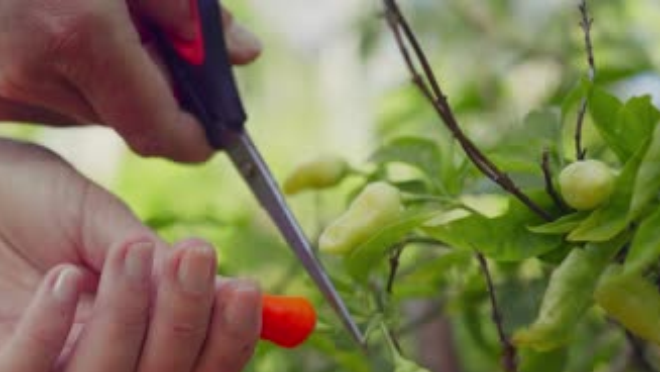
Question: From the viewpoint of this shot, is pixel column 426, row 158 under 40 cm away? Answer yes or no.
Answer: no

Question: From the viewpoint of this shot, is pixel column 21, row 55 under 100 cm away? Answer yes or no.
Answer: yes

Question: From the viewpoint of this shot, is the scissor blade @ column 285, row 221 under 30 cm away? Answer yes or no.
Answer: no

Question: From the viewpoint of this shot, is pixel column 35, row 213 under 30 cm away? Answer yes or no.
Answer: no

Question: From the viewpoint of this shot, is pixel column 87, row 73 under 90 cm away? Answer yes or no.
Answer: yes

